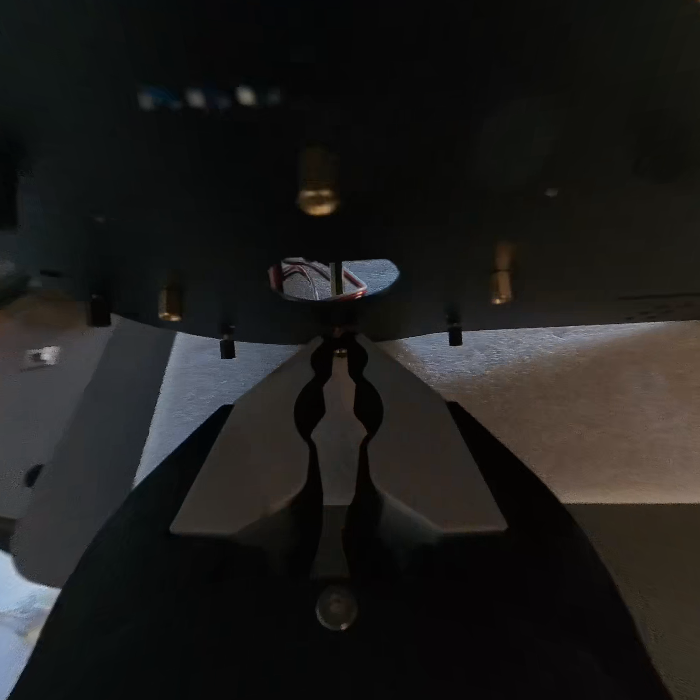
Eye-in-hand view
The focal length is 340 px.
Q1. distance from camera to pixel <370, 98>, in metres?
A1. Seen from the camera, pixel <370, 98> lies at a depth of 0.049 metres.

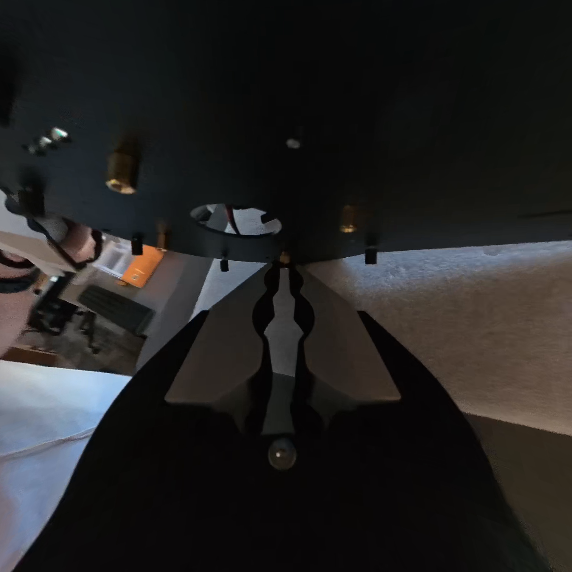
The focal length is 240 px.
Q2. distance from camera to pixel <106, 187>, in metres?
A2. Seen from the camera, pixel <106, 187> lies at a depth of 0.080 metres.

